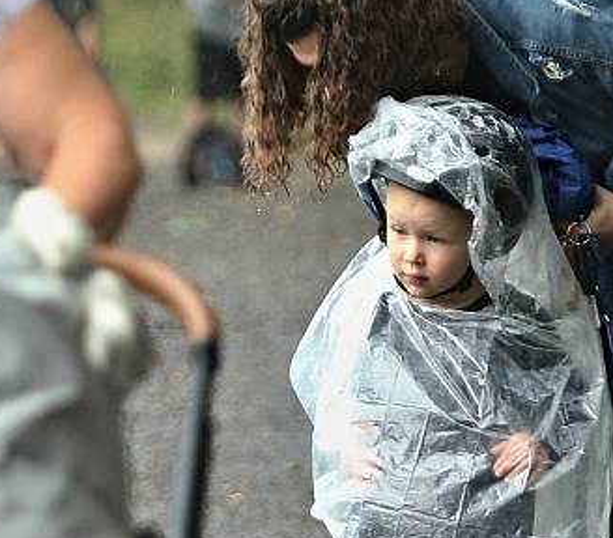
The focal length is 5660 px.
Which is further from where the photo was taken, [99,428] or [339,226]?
[339,226]

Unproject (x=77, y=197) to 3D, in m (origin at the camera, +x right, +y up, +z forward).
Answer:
(-0.24, 0.08, 6.02)

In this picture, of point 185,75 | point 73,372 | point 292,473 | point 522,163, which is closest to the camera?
point 73,372

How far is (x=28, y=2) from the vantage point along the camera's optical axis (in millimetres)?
6198

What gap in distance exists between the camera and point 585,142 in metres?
9.22

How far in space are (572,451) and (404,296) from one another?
1.23ft

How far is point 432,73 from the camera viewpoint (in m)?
8.87

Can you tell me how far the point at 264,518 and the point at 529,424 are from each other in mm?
7031

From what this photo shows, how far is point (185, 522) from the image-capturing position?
5.73m

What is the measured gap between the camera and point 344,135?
8824 mm

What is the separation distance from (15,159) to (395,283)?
2926mm

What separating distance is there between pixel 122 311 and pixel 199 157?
26.5m

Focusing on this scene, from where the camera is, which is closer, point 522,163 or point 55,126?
point 55,126

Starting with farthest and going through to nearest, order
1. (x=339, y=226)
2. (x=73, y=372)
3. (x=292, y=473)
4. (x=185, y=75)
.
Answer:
(x=185, y=75), (x=339, y=226), (x=292, y=473), (x=73, y=372)

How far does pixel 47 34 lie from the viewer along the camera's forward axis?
6206 millimetres

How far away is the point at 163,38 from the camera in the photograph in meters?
61.2

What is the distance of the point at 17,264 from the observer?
546 centimetres

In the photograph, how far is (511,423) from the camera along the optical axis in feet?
30.3

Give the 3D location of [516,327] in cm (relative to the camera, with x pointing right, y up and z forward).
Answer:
(34, -10, 916)

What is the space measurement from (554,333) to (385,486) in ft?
1.30

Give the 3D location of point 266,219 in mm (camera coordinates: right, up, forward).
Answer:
(-207, 255, 29096)

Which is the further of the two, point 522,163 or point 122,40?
point 122,40

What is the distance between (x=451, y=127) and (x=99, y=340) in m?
3.31
